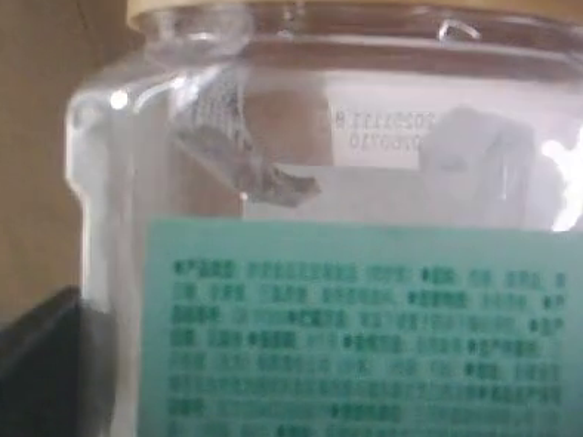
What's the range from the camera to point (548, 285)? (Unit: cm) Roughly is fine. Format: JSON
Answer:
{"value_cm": 8}
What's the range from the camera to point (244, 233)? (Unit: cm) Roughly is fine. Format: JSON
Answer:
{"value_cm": 8}
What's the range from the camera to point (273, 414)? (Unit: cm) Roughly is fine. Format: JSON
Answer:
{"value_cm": 8}
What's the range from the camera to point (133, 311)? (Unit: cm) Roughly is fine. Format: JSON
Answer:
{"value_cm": 9}
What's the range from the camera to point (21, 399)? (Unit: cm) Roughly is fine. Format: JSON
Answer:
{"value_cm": 9}
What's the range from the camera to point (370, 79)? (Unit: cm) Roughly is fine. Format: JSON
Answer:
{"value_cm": 8}
